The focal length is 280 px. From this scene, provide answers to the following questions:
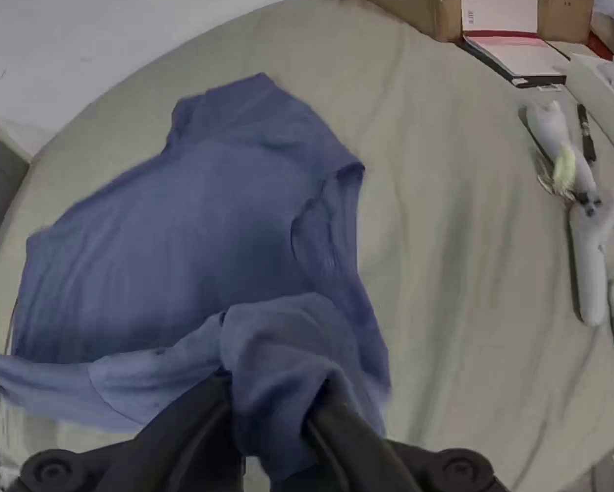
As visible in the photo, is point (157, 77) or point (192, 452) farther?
point (157, 77)

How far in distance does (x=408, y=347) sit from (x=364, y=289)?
0.061 m

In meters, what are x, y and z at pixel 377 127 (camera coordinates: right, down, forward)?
(0.089, -0.141, 0.315)

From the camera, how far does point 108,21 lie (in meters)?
0.565

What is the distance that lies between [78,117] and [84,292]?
3.099ft

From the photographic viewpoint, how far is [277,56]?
462mm

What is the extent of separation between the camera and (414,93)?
1.085ft

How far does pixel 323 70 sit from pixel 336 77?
37 millimetres

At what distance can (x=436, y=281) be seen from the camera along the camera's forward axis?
0.224 m

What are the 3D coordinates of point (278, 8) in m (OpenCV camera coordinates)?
(-0.048, -0.723, 0.649)

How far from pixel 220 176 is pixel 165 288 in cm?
14.9

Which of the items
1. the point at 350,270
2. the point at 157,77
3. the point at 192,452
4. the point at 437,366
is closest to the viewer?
the point at 192,452

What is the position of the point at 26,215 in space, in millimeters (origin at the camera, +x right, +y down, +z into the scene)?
(-810, -93, 525)

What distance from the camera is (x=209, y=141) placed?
354 millimetres

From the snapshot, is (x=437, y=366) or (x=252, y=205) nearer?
(x=437, y=366)

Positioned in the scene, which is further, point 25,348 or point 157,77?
point 157,77

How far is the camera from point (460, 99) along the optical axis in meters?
0.310

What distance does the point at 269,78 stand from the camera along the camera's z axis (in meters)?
0.414

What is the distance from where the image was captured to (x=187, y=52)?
0.649 m

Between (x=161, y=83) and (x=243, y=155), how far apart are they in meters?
0.503

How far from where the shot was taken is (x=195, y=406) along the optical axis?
0.221ft

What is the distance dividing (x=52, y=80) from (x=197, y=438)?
129.3 centimetres

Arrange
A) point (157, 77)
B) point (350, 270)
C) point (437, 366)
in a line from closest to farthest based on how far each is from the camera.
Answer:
point (437, 366) → point (350, 270) → point (157, 77)
